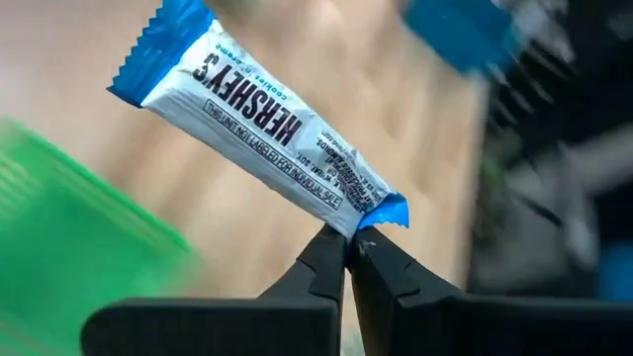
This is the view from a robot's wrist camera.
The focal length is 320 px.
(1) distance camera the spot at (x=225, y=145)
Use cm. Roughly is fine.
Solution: 9 cm
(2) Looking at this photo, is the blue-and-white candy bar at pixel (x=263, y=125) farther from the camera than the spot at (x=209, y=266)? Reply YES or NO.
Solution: NO
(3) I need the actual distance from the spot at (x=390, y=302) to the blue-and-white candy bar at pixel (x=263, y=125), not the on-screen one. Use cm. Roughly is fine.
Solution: 5 cm
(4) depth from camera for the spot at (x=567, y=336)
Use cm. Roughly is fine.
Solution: 4 cm
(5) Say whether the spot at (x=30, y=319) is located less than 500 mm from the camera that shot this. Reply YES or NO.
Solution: YES
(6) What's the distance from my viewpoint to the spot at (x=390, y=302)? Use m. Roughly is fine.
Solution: 0.06 m
